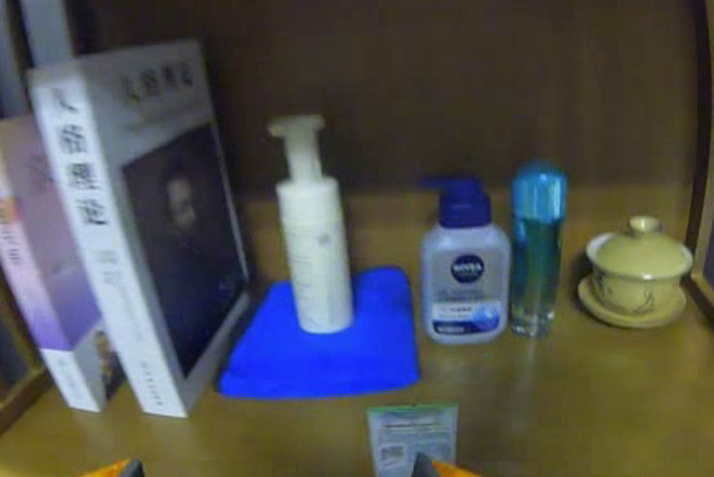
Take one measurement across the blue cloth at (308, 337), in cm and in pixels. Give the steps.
Physical size ≈ 12.9 cm
Endpoints: (235, 347), (413, 325)
Apparent size = √((413 - 235)² + (347 - 325)²) = 179 px
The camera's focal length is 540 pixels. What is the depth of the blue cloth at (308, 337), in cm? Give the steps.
Depth = focal length · physical size / apparent size = 540 · 12.9 / 179 = 38.9 cm
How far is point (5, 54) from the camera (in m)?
0.364
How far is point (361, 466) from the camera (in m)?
0.291
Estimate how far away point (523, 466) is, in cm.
26.3
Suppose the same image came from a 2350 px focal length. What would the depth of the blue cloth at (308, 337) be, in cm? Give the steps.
Depth = focal length · physical size / apparent size = 2350 · 12.9 / 179 = 169.4 cm
